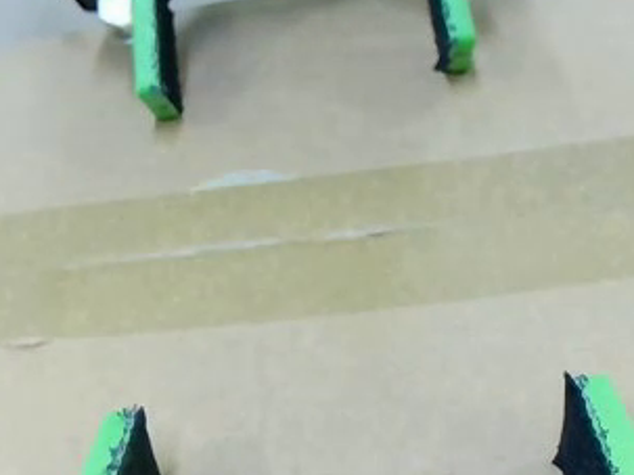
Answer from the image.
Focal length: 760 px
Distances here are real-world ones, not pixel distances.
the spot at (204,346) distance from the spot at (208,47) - 0.124 m
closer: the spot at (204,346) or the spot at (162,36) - the spot at (204,346)
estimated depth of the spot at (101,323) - 0.177 m
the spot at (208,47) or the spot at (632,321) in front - the spot at (632,321)
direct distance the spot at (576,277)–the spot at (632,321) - 0.017 m
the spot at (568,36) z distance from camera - 0.227 m
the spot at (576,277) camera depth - 0.165 m
